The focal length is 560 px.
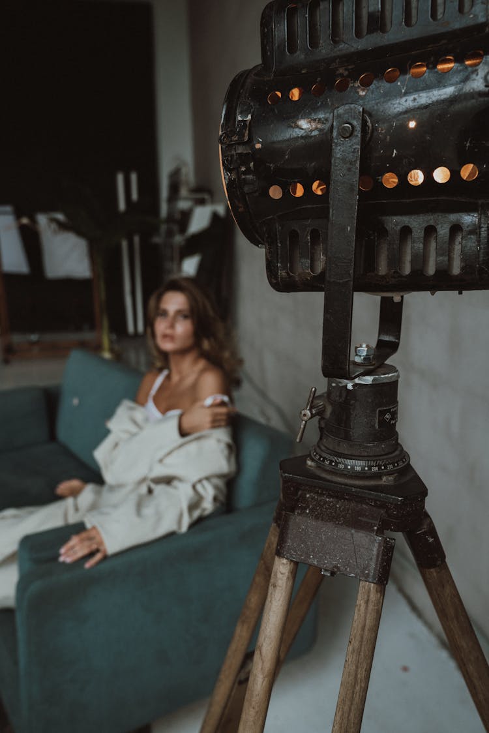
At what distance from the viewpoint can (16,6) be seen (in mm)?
5688

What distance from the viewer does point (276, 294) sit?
11.5ft

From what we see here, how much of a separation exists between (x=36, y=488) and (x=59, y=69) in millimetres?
5250

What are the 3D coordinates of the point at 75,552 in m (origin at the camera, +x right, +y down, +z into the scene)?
(-0.40, 0.44, 1.32)

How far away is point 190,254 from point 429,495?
3301 millimetres

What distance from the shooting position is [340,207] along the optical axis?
2.00 feet

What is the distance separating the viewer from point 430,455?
5.86ft

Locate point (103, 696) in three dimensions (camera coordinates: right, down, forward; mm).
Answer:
(-331, 779, 1329)

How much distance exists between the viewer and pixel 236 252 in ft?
14.9

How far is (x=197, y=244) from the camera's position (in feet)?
15.0

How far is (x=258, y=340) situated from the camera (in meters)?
4.09

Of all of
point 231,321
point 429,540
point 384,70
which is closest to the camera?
point 384,70

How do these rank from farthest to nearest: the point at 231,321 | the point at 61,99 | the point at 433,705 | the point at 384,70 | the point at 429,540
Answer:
1. the point at 61,99
2. the point at 231,321
3. the point at 433,705
4. the point at 429,540
5. the point at 384,70

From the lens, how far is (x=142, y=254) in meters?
6.48

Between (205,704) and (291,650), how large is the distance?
0.28 meters

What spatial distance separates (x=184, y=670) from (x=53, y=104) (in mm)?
6042

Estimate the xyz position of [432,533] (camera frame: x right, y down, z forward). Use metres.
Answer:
(0.26, 0.23, 0.76)

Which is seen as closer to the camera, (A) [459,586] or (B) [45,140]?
(A) [459,586]

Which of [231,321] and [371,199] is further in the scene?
[231,321]

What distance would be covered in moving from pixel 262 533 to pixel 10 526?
81 cm

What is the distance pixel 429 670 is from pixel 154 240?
558 centimetres

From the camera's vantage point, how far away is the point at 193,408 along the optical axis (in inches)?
65.4

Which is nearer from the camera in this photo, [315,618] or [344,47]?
[344,47]
